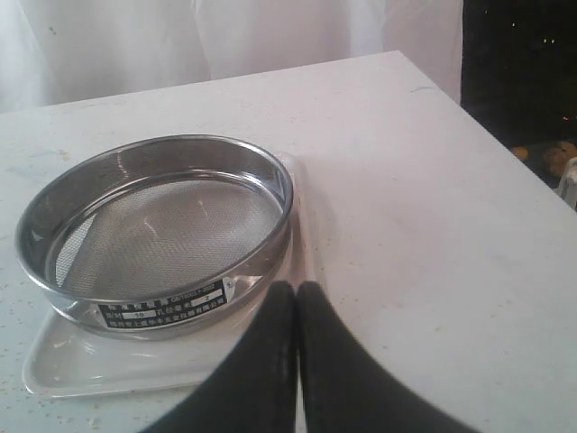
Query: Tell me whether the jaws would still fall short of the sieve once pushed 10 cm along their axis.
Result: Yep.
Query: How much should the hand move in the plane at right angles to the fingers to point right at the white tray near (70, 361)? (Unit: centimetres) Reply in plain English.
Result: 14.7 cm to the left and 13.5 cm down, then it's aligned.
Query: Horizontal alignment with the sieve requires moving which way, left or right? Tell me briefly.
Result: The sieve? left.
